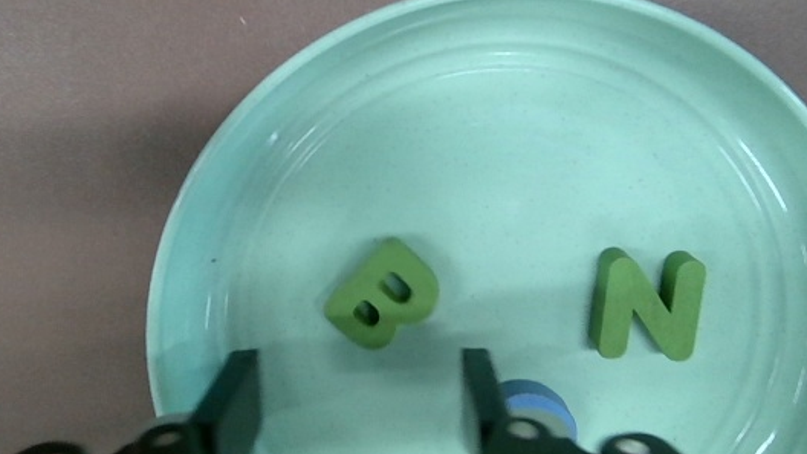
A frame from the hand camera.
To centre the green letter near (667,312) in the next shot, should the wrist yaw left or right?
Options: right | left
right
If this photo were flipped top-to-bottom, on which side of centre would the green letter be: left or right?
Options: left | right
right
